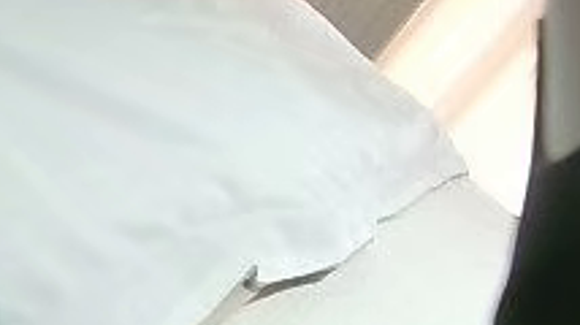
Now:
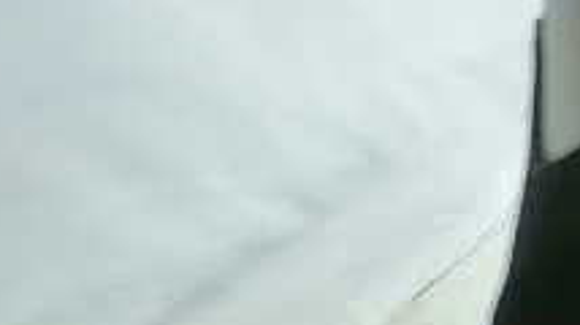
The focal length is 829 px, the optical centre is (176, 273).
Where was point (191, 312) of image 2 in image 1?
out of view
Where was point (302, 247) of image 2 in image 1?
out of view
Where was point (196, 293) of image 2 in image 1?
out of view
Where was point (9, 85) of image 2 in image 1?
out of view
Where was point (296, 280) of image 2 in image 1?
out of view
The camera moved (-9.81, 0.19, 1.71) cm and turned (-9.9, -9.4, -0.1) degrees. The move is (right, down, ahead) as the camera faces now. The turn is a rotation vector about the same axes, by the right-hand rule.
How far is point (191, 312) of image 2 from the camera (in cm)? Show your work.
Match in image 1: out of view, so can't triangulate
Depth by eye ~ 28.1 cm
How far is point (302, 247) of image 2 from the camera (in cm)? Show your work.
Match in image 1: out of view, so can't triangulate
Depth by eye ~ 30.8 cm
